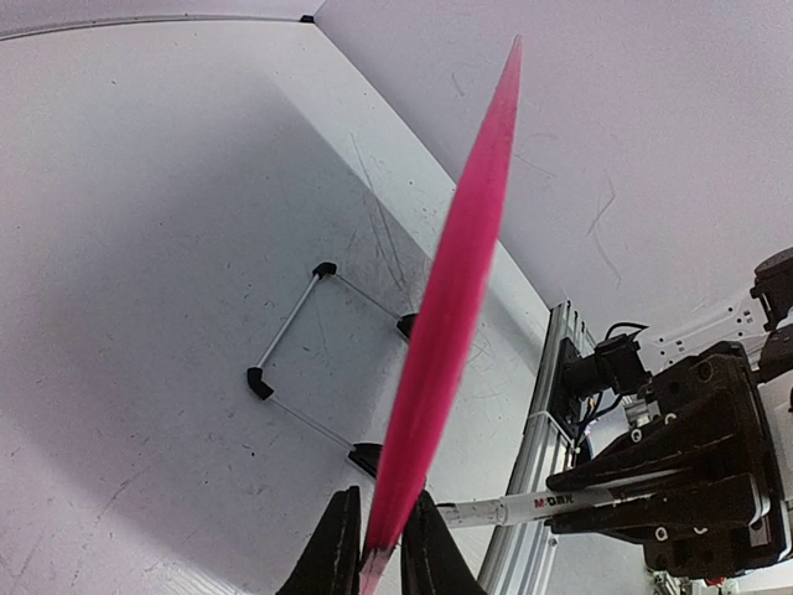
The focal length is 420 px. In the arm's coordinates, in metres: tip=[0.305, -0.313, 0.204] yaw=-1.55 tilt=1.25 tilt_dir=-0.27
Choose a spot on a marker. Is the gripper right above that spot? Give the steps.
Marker: pixel (545, 502)
Going straight down, the gripper lands at: (178, 531)
Error right in the image ≈ 0.060 m
Error up in the image ≈ 0.003 m
Image right, in the arm's axes = (cos(yaw), sin(yaw)) = (cos(-1.55), sin(-1.55)) = (0.021, -1.000)
Image up, in the arm's axes = (-sin(yaw), cos(yaw)) = (1.000, 0.021)
Move = error right × image right + error up × image up = 0.060 × (0.021, -1.000) + 0.003 × (1.000, 0.021) = (0.004, -0.060) m
Goal = tip + move = (0.305, -0.313) + (0.004, -0.060) = (0.309, -0.373) m
Length of the move = √(0.004² + (-0.060)²) = 0.060 m
Lined up (within 0.02 m)? 0.060 ≥ 0.02, so no
